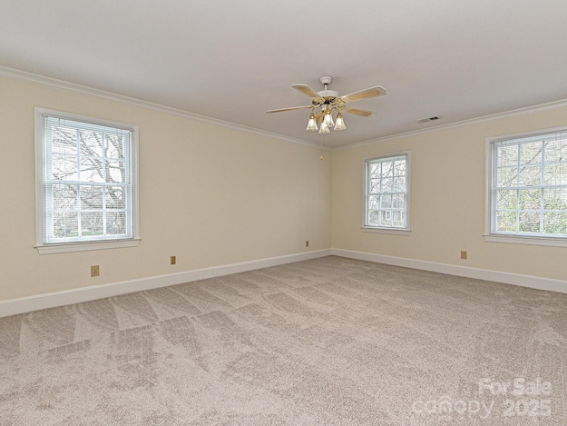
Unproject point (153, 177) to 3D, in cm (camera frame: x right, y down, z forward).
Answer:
(-176, -48, 401)

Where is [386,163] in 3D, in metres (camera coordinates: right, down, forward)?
(2.00, -0.96, 5.75)

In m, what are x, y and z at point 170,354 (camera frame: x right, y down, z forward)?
(-0.85, 1.06, 2.22)

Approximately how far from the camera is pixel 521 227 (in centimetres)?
423

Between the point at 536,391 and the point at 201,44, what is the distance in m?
3.36

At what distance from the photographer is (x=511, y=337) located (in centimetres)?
252

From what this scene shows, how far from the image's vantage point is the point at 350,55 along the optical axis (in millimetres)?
2622

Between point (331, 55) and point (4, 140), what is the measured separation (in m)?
3.31

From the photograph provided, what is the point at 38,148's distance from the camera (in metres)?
3.14

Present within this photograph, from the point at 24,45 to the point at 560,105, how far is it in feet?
19.2

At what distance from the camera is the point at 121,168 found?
3.75 metres

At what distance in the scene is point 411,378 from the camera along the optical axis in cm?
192

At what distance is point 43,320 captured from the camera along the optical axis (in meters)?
2.87

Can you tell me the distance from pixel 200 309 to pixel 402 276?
122 inches

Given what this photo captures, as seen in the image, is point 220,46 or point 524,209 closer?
point 220,46

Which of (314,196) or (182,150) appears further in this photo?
(314,196)

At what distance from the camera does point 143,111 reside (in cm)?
390

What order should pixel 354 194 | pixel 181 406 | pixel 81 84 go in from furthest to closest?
pixel 354 194 → pixel 81 84 → pixel 181 406

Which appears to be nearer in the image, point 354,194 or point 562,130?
point 562,130

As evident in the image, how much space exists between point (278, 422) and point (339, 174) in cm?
544

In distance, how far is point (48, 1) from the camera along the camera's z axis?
1943 millimetres

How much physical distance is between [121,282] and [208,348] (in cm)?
204

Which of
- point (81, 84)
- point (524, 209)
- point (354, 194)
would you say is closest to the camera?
point (81, 84)
